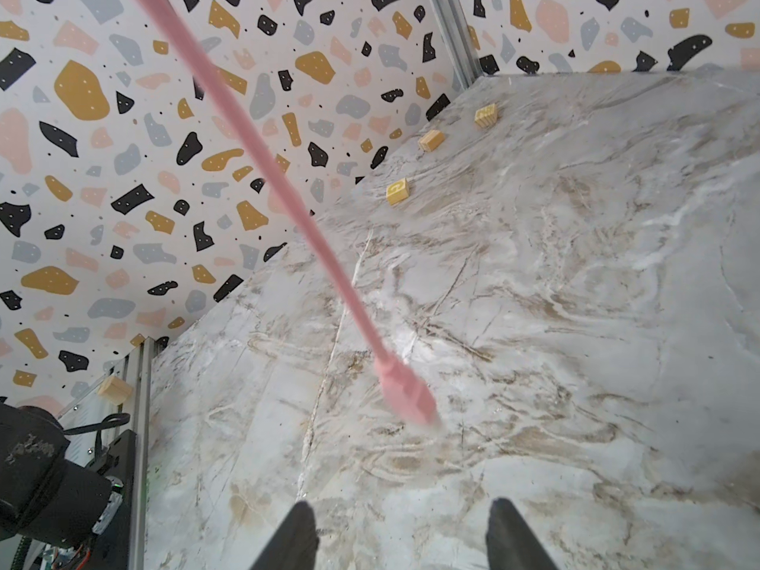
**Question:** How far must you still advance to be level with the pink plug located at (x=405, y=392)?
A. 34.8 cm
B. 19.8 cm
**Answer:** B

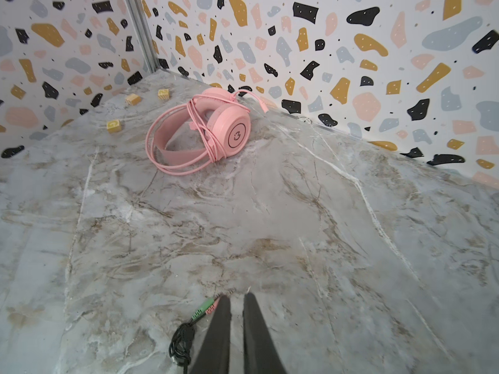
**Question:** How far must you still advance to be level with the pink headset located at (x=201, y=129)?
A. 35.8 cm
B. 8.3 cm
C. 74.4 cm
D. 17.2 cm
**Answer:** A

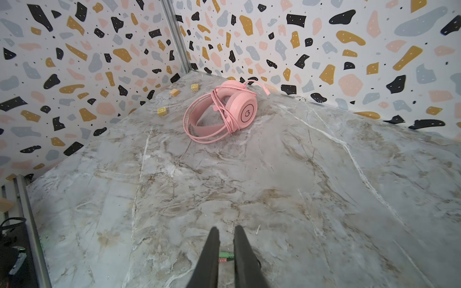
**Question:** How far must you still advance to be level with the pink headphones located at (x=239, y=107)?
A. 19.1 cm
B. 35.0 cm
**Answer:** B

